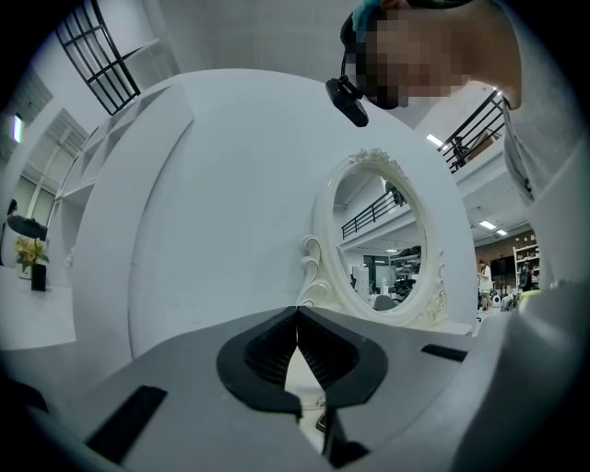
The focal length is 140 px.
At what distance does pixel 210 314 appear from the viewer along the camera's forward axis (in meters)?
0.363

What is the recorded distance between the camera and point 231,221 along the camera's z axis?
0.439 metres

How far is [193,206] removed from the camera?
1.448 feet

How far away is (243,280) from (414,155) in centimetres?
110.7

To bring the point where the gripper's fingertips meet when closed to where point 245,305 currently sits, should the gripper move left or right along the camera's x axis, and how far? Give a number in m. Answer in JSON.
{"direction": "left", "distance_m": 0.153}

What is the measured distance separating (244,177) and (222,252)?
284 mm

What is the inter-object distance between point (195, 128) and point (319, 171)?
71.6cm

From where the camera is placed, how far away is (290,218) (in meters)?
0.455

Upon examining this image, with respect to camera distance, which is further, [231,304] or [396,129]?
[396,129]

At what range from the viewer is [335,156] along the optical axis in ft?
1.733

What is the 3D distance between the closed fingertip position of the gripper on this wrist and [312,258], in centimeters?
27.7

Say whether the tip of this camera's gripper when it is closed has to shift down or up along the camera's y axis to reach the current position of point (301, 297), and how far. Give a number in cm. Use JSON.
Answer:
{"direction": "down", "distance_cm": 11.3}

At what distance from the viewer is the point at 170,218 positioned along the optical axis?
0.423 m

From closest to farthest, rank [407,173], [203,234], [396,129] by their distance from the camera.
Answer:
[203,234], [407,173], [396,129]

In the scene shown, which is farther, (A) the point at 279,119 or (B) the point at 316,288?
(A) the point at 279,119

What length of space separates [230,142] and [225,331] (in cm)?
70.9

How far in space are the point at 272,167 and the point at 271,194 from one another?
0.125 meters

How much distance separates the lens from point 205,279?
38.8cm

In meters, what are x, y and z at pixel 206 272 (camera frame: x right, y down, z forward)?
(-0.277, 0.113, 0.394)

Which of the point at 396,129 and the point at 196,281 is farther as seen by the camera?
the point at 396,129

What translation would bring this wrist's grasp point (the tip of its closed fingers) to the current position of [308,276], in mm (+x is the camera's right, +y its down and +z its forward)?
(32, 57, 272)

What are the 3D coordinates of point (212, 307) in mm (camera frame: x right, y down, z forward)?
(-253, 220, 369)

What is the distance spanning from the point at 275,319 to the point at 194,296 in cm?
43.8

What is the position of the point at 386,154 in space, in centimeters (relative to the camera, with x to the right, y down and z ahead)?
(41.1, -36.7, 49.9)

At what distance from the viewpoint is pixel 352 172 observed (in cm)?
50.1

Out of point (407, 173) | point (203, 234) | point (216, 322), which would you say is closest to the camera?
point (216, 322)

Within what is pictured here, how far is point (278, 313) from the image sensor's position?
3.75 inches
